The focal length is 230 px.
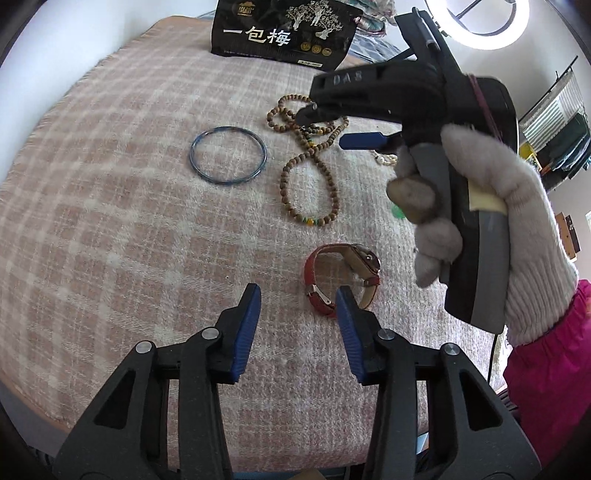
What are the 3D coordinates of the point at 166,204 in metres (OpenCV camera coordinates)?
(-0.099, -0.022, 0.154)

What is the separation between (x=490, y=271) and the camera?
84 mm

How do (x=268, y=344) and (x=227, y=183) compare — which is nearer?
(x=268, y=344)

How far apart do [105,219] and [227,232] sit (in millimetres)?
103

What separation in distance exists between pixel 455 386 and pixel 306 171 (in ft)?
0.653

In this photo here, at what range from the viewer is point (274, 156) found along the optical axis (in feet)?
0.673

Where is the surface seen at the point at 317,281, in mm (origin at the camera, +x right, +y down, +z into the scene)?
(16, 36, 168)

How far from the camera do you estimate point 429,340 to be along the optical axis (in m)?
0.176

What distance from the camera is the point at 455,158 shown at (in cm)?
8.5

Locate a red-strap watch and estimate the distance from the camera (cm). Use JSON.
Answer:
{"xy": [344, 279], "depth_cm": 17.5}

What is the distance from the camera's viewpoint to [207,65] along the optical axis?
247mm

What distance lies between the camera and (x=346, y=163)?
0.233 metres

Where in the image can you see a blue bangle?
[228,154]

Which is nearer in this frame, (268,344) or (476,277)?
(476,277)

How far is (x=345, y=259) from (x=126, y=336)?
0.572 feet

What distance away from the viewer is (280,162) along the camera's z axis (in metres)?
0.204

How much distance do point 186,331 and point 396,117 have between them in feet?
0.634

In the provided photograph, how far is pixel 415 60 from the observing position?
82mm

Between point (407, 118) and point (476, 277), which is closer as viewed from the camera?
point (476, 277)
